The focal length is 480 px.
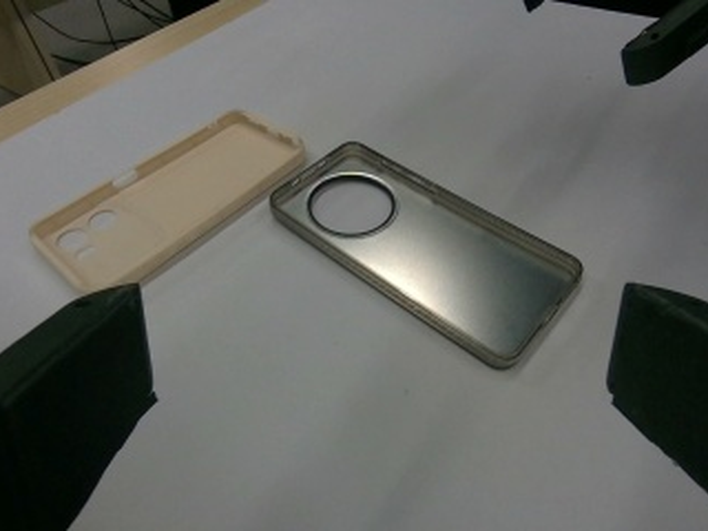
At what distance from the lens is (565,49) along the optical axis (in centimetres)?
42.2

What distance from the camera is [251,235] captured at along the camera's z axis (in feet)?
0.927

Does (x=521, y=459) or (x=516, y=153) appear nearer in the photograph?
(x=521, y=459)

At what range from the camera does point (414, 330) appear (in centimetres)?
23.6

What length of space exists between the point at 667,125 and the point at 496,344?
23.6 centimetres

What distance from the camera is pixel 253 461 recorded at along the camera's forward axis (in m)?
0.195

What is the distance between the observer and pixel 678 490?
7.34 inches

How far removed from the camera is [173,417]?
0.209 meters

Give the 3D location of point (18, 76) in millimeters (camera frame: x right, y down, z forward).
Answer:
(-1170, -660, 1627)

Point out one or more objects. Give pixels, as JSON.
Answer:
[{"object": "clear case", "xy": [436, 259]}]

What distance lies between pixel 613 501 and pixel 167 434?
0.181m

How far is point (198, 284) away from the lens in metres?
0.258

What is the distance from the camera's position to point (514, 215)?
0.289 metres

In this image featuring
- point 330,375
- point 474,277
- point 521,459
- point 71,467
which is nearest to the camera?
point 71,467

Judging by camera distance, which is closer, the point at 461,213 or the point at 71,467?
the point at 71,467

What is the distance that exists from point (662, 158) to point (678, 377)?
0.300 metres

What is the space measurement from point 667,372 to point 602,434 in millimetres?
142

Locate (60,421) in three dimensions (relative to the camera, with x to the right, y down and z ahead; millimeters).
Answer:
(-40, 21, 63)
